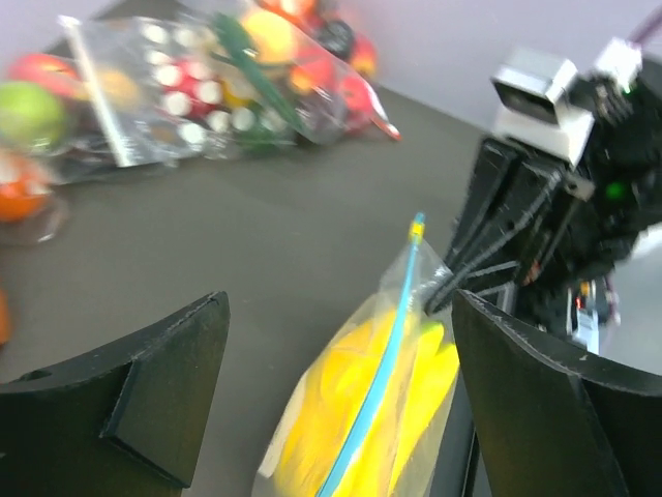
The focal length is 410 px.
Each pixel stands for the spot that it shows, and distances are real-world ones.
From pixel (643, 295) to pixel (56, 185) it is 77 cm.
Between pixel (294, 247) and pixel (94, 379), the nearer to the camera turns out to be pixel (94, 379).
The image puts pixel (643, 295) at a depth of 57 cm.
